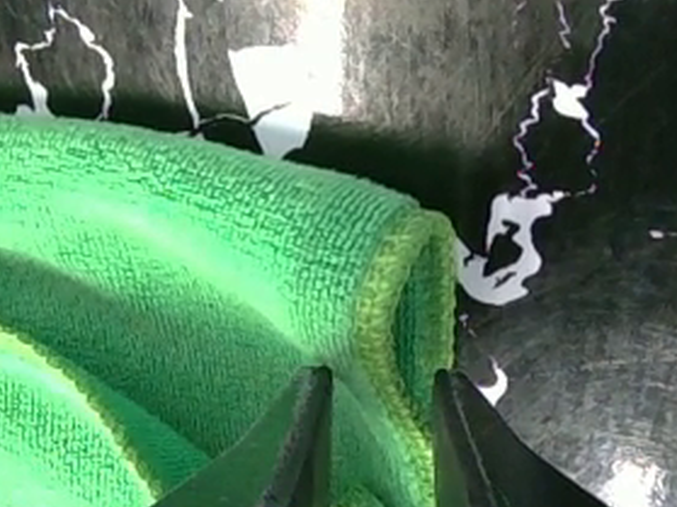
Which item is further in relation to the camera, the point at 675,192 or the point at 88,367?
the point at 88,367

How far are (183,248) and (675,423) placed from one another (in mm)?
84

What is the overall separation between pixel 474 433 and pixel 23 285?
91 millimetres

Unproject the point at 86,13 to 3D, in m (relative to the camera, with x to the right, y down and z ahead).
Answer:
(-0.040, -0.038, 0.154)

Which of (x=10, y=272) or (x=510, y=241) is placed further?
(x=10, y=272)

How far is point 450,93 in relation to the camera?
0.457 ft

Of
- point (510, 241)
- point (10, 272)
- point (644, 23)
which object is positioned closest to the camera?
point (644, 23)

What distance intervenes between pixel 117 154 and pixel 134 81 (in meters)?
0.015

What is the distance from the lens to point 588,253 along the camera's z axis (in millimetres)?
144

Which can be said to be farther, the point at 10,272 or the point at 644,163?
the point at 10,272

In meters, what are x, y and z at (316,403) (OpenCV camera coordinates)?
(-0.003, 0.021, 0.131)

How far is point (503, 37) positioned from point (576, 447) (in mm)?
73

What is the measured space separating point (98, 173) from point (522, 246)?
67 mm

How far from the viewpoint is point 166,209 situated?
0.147 metres

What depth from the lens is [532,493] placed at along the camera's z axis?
93mm

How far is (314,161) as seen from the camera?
0.153 meters

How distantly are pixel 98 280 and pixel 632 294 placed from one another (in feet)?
0.287

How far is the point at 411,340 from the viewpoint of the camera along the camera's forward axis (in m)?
0.148

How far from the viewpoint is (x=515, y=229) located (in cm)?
14.6

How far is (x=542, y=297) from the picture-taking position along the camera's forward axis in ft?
0.493

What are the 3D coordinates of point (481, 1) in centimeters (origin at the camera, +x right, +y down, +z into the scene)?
(2.0, -3.5, 13.1)

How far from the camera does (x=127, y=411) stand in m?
0.166

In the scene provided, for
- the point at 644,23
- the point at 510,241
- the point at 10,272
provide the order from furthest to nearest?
the point at 10,272 > the point at 510,241 > the point at 644,23
